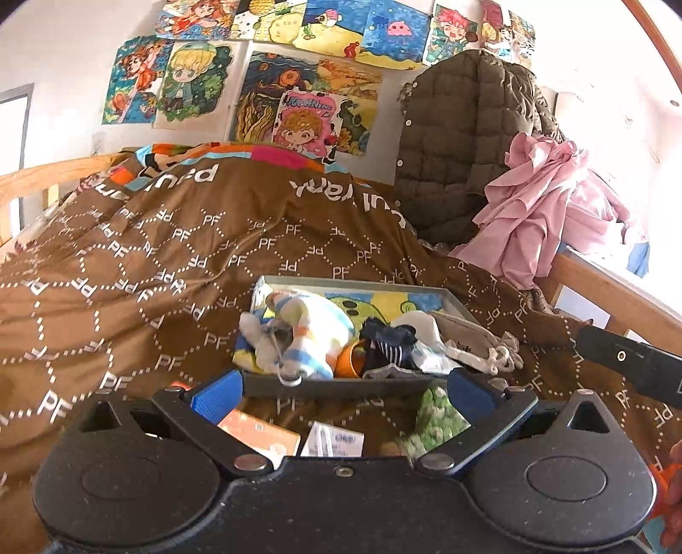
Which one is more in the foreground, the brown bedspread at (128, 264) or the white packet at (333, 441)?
white packet

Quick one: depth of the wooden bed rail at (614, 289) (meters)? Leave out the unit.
0.426

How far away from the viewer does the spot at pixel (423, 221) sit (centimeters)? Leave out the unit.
89.3

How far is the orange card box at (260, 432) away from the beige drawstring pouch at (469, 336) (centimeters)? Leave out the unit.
30.4

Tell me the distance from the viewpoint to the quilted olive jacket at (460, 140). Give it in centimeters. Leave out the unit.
79.1

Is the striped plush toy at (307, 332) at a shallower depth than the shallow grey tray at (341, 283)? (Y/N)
Y.

